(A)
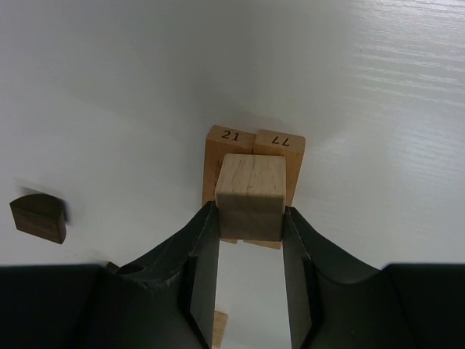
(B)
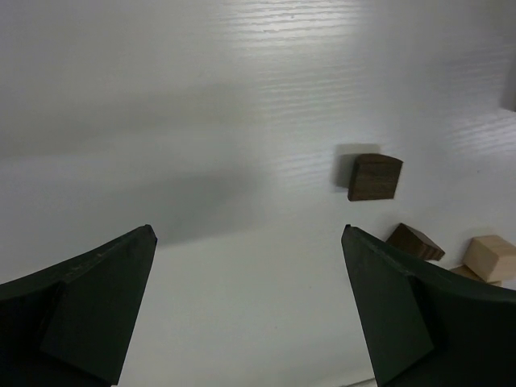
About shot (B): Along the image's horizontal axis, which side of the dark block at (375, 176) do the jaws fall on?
Left
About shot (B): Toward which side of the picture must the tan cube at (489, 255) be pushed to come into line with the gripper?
Left
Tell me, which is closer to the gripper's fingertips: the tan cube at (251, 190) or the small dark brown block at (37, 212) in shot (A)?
The tan cube
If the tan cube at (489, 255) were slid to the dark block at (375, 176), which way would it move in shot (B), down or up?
Up
